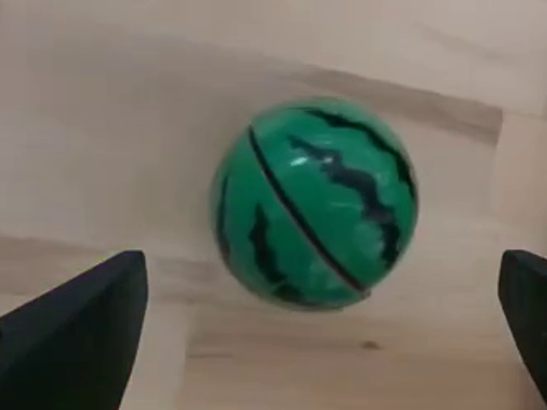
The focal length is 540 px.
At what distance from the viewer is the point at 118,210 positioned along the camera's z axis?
184 millimetres

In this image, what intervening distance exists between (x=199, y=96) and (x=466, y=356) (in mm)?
143

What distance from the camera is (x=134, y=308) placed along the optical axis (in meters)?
0.10

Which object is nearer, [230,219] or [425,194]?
[230,219]

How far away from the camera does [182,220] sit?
188 mm

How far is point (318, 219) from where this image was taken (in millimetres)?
136

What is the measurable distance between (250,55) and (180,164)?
44 mm

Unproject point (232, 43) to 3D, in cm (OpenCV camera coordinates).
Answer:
(-1.4, -5.5, 18.1)

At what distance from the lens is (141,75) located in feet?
0.59

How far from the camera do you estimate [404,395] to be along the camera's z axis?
211 mm

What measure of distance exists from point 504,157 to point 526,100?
23 millimetres

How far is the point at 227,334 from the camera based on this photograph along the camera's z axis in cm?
19.6

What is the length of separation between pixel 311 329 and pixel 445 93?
0.10m

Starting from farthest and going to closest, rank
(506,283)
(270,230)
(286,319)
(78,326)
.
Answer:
(286,319) > (270,230) > (506,283) > (78,326)

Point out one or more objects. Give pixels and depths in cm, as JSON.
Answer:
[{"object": "small striped green ball", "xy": [316, 209], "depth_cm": 13.5}]

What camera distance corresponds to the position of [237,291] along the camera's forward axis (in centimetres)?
19.4

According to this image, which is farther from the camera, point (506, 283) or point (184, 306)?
point (184, 306)

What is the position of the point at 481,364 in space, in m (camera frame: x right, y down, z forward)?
(0.083, 0.063, 0.214)
